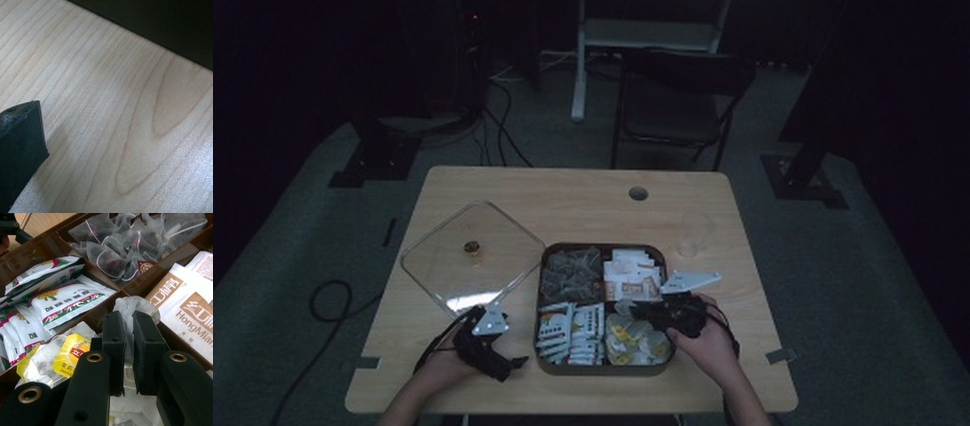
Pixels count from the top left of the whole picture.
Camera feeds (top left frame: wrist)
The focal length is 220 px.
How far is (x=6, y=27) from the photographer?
13.0 centimetres

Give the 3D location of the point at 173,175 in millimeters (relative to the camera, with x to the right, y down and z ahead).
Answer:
(27, 28, 89)

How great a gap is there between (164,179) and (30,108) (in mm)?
57

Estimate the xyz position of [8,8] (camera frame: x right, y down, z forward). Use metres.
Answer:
(-0.056, -0.057, 0.136)

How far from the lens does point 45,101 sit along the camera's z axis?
0.356ft

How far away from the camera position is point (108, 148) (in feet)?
0.316

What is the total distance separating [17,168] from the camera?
0.072 metres

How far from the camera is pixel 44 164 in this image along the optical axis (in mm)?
96

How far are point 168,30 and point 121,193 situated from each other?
74mm

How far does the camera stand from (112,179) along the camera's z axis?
0.298 feet

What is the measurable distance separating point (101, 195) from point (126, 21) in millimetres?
84

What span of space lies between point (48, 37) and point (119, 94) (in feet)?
0.170

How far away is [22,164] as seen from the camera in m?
0.074

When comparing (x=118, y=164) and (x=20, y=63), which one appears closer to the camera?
(x=118, y=164)

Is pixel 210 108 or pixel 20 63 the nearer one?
pixel 210 108

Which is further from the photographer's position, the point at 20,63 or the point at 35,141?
the point at 20,63

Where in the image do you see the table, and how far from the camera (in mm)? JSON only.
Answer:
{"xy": [121, 108], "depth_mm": 103}

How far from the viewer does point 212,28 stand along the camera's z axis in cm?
8.5
